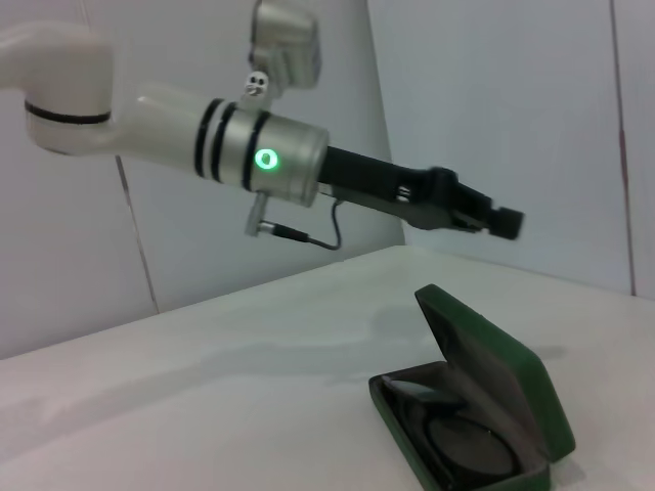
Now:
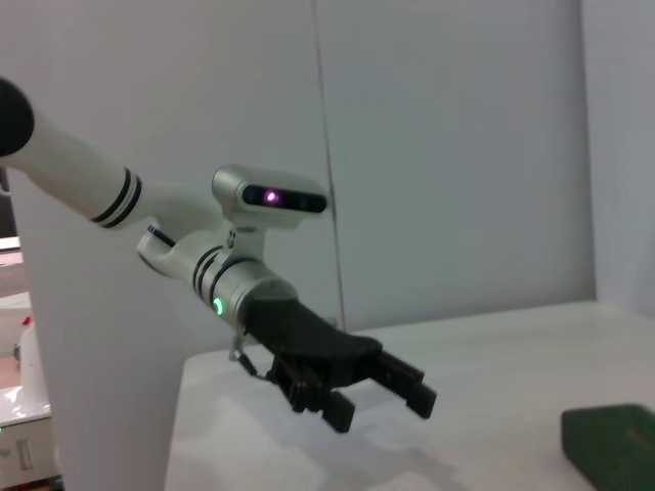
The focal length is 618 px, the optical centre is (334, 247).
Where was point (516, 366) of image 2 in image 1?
[333, 319]
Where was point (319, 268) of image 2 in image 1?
[120, 249]
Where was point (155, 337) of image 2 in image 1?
out of view
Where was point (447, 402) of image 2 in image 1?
[262, 370]
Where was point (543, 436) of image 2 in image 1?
[353, 387]
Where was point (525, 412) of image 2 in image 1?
[337, 366]
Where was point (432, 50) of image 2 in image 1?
out of view
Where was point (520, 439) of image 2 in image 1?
[330, 395]
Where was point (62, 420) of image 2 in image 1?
out of view
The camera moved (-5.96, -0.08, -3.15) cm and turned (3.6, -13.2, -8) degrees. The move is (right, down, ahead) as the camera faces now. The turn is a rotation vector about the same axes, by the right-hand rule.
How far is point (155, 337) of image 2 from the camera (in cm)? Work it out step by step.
In image 1: out of view, so can't triangulate
Depth: about 74.9 cm
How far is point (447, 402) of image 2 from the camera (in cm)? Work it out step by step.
In image 1: (262, 370)
Lens distortion: small
With the camera's turn undone = (262, 370) rotated by (-3.6, 13.2, 8) degrees = (385, 409)
Disparity in x = 385 - 447 = -62 px
Pixels from centre = 385 - 334 = 51 px
Depth = (focal length * move right - pixels from centre * move ahead) / disparity = (618 * (-5.96) - 51 * (-3.15)) / (-62) = (-3683.28 - (-160.65)) / (-62) = -3522.63 / (-62) = 56.8 cm
